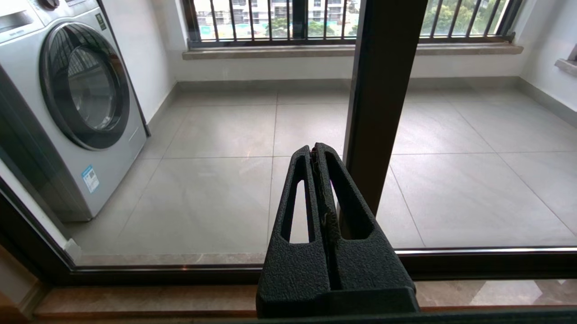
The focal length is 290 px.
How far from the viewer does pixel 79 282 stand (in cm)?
105.6

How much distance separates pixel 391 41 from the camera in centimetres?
53.5

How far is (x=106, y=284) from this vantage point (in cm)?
105.5

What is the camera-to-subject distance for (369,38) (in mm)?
530

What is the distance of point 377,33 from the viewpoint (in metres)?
0.52

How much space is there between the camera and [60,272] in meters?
1.03

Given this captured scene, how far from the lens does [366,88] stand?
58.9cm

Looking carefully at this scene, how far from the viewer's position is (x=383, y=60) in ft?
1.83
